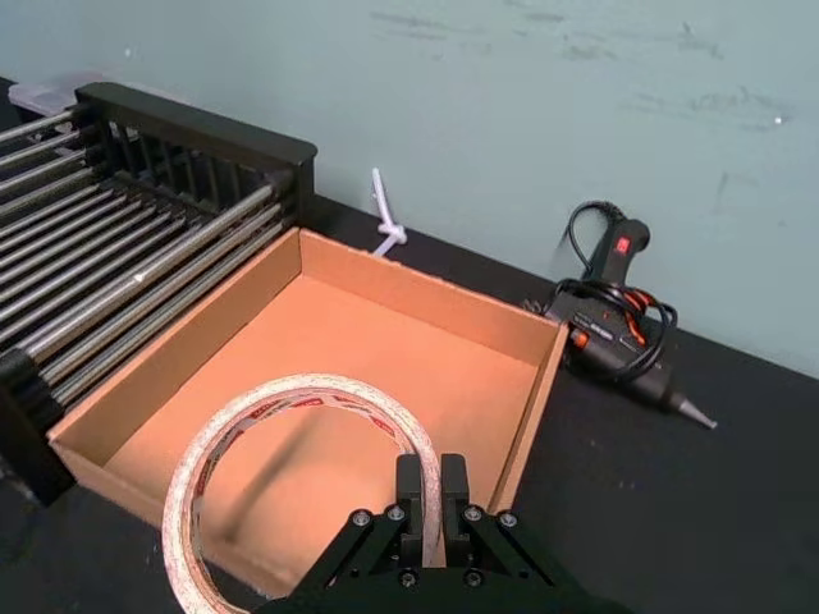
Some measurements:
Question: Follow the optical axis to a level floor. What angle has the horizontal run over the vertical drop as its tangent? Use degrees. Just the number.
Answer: 48

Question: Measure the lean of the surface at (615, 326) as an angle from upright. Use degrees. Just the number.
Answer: 64

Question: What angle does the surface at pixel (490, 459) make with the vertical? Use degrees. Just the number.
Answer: 89

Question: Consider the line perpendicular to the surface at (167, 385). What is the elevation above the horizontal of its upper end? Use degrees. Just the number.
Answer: 2

